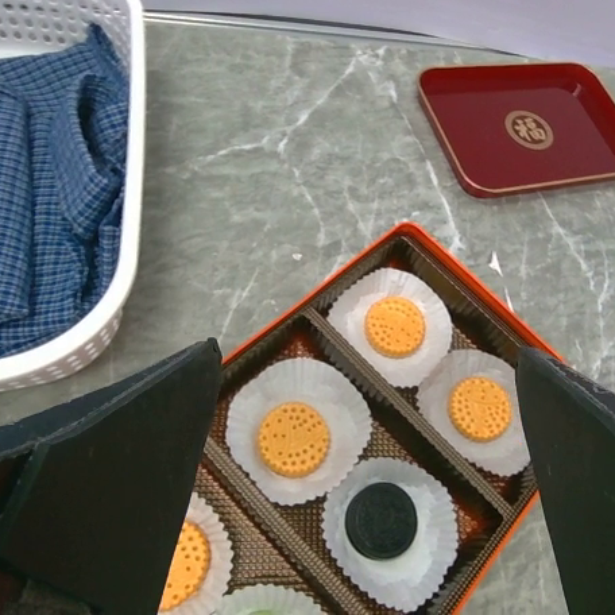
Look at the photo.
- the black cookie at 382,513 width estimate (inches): 2
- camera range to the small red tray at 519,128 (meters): 0.57
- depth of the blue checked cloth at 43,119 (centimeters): 40
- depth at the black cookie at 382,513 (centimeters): 34
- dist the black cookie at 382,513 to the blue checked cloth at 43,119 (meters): 0.38
